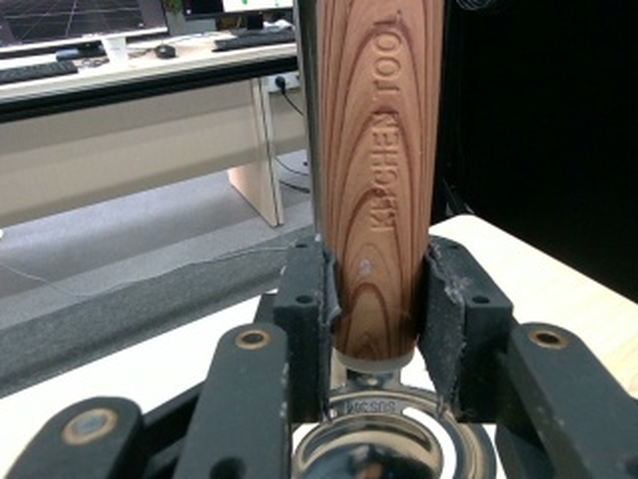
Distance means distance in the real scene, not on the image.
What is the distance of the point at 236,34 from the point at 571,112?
140.6 cm

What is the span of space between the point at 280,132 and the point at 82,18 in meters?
0.832

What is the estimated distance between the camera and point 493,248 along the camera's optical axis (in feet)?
2.067

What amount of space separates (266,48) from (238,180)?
2.737ft

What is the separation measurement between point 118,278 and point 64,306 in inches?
8.21

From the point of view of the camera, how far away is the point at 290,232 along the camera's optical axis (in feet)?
6.472

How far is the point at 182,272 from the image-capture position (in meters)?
1.763

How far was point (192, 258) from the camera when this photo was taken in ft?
6.032

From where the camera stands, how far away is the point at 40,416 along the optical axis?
442mm

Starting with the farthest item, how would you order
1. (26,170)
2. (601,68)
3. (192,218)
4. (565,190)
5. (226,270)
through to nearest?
1. (192,218)
2. (226,270)
3. (26,170)
4. (565,190)
5. (601,68)

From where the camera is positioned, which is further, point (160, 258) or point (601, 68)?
point (160, 258)

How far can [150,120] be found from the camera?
5.009 feet

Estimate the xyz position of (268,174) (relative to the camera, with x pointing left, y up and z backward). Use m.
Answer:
(0.217, 0.280, -1.884)

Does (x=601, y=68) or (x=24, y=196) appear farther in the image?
(x=24, y=196)

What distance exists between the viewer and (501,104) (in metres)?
1.138

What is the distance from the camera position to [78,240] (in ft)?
6.557

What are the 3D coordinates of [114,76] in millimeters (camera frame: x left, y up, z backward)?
(527, 420, -1139)

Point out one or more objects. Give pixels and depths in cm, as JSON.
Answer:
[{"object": "handle", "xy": [379, 150], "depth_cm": 8.7}]
